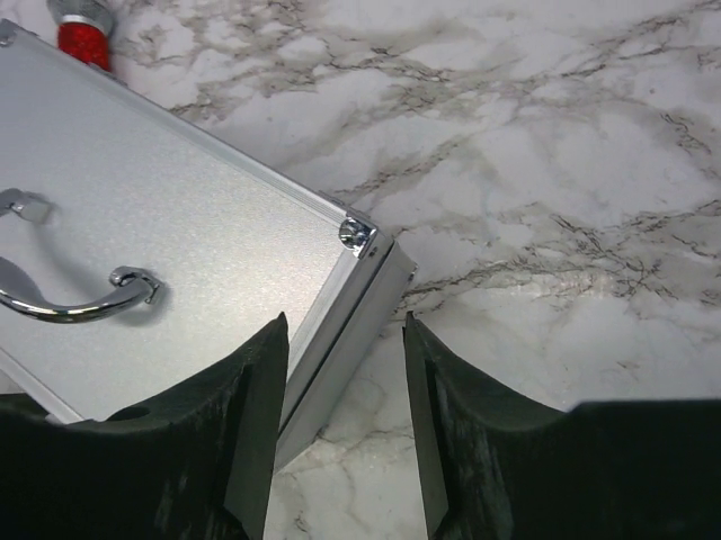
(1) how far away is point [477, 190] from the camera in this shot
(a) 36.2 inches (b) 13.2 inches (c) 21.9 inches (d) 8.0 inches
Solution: b
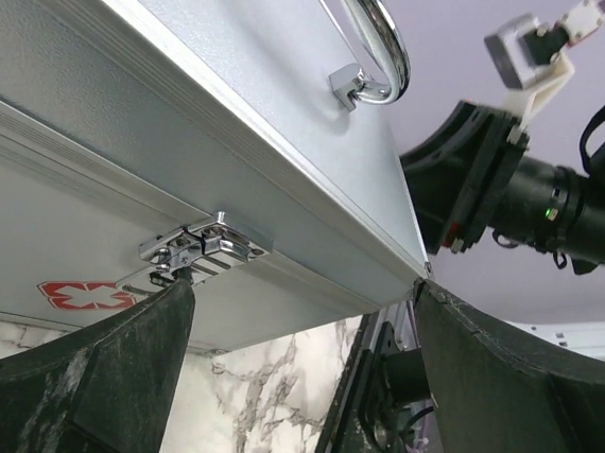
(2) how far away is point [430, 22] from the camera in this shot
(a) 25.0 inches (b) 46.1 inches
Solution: a
